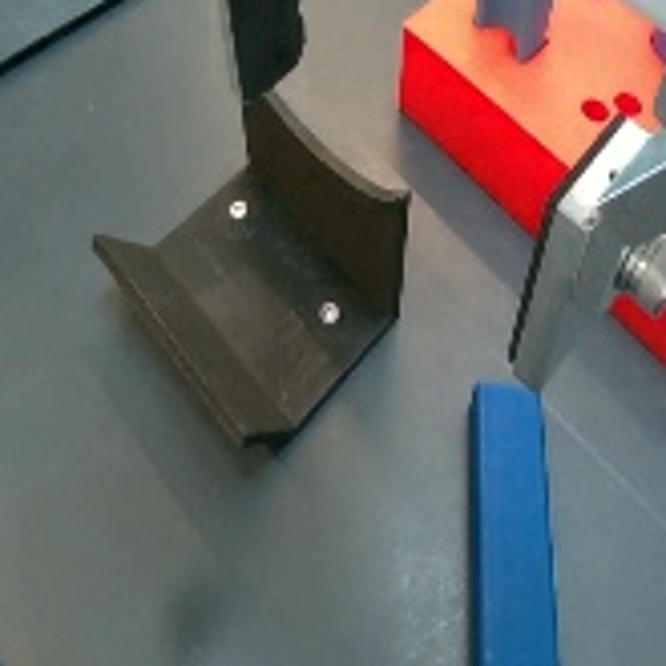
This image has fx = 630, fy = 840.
> Who's farther from the camera here, pixel <34, 115> or pixel <454, 264>?
Pixel <34, 115>.
> Could you check which is nearer to the camera, pixel <207, 66> or pixel <228, 647>?
Pixel <228, 647>.
> is pixel <244, 86> more distant from the lens than pixel <90, 284>
(Y/N)
N.
> Find the distance between pixel <143, 207> and the camera. Report lengths in millimetres.
379 mm.
> What's the spatial distance between pixel <34, 115> and pixel <90, 284> in millimetres?
119 mm.
